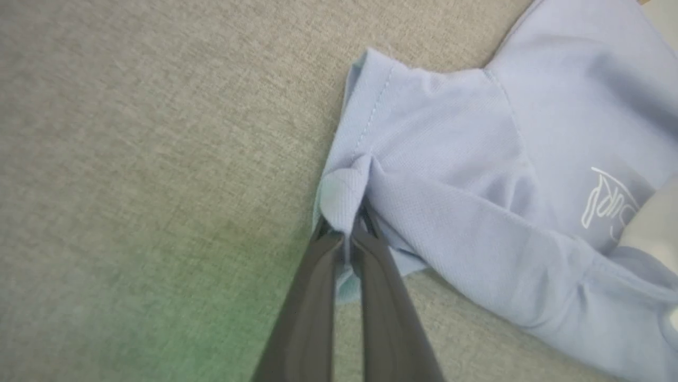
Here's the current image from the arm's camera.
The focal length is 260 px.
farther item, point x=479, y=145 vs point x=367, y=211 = point x=479, y=145
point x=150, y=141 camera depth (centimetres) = 8.6
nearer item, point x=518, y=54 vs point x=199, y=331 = point x=199, y=331
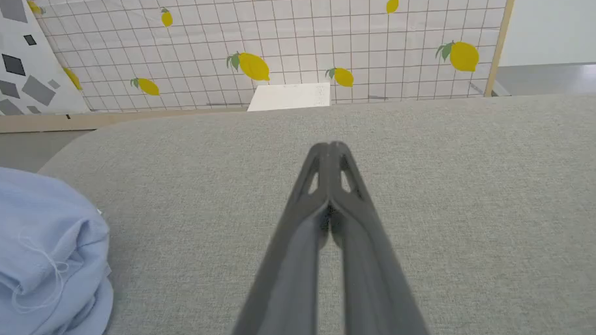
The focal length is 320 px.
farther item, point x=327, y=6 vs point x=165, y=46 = point x=165, y=46
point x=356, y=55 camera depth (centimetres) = 86.0
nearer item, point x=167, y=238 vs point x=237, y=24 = point x=167, y=238
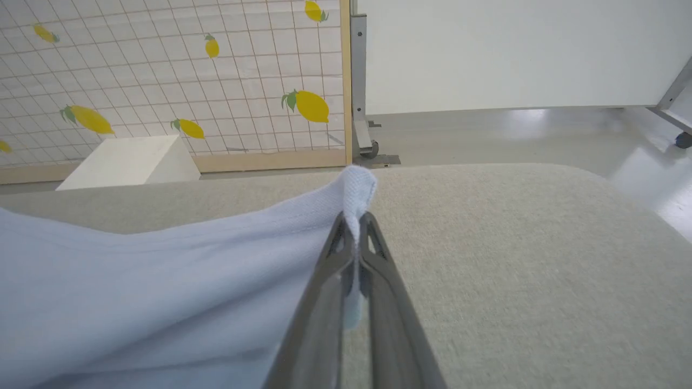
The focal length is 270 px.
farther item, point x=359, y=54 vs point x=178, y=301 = point x=359, y=54
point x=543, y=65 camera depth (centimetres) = 84.2
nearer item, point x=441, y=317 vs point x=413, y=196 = point x=441, y=317
